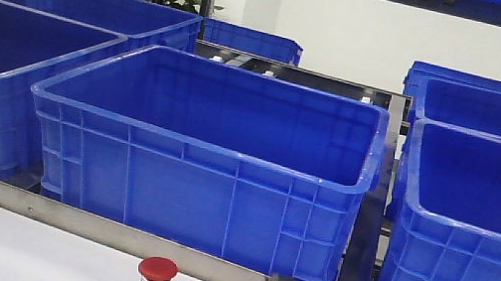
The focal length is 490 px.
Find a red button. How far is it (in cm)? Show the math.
Location: (156, 269)
Endpoints: (138, 270), (177, 270)
Apparent span = 177 − 138 = 39 px
True span ≈ 3.8 cm
Depth = focal length × true span ÷ apparent span = 490 × 3.8 ÷ 39 = 47.7 cm
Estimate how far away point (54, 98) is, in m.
0.584
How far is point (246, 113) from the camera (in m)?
0.854
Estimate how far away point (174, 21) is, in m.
1.179
